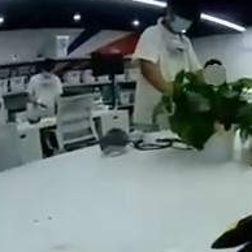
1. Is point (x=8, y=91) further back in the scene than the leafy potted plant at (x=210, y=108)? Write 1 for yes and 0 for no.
1
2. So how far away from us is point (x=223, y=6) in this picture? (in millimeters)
That's 4989mm.
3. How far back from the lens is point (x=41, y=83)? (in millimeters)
Around 4001mm.
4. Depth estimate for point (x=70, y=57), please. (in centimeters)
Around 563.1cm.
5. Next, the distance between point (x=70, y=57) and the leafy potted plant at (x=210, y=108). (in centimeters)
524.8cm
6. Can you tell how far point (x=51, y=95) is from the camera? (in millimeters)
About 3981mm from the camera.
